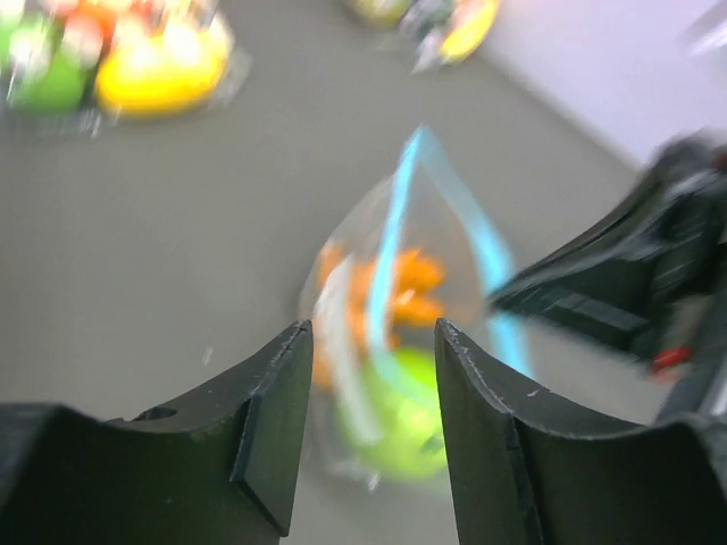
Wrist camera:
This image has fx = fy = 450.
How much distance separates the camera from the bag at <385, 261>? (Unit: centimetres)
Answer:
24.9
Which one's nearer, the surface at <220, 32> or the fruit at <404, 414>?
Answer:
fruit at <404, 414>
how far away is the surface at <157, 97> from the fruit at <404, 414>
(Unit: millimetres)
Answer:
364
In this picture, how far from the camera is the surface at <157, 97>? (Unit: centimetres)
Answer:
41.0
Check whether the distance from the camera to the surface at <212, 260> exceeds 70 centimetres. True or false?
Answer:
False.
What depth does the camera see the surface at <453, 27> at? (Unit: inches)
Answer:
21.3
